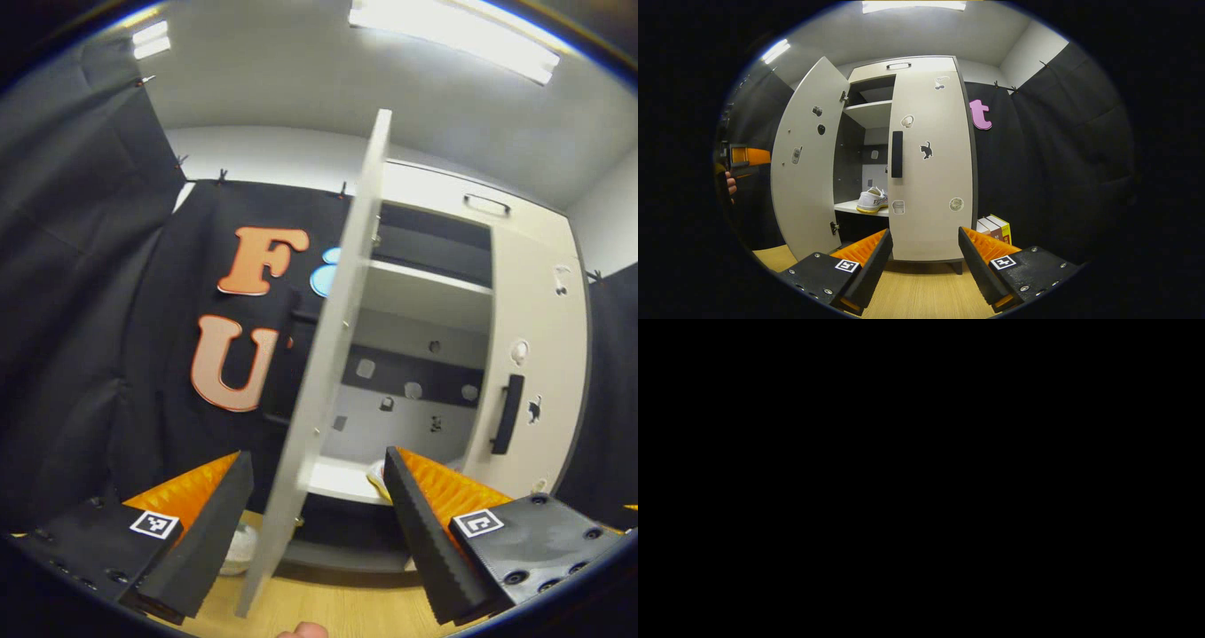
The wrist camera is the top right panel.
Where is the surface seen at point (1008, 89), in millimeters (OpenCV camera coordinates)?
(793, -760, 953)

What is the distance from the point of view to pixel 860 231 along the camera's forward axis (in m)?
0.569

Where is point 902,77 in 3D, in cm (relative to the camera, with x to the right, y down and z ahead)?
(-8.1, -41.0, 48.7)

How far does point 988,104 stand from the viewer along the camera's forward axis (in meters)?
0.923

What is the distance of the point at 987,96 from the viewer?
0.941m

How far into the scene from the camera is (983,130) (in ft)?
2.931

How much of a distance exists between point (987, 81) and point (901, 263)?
2115 millimetres

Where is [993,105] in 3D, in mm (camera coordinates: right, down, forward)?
(555, -504, 921)

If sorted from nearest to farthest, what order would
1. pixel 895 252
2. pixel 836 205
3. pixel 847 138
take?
pixel 895 252 < pixel 836 205 < pixel 847 138

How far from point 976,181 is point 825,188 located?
0.526 m

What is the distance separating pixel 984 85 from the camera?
0.966 m

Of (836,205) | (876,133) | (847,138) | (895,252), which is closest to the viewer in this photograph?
(895,252)

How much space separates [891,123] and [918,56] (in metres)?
0.471

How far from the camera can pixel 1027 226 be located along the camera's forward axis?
68.3cm

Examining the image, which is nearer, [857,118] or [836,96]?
[836,96]

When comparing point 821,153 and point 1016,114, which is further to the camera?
point 1016,114

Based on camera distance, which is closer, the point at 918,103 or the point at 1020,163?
the point at 918,103

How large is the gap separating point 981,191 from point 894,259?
66.6 centimetres

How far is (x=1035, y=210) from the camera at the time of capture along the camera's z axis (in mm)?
660

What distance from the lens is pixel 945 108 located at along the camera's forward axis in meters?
0.447

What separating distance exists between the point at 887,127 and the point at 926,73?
42.7 cm

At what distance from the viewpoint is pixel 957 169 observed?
41.6 centimetres

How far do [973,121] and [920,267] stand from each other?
3.359ft
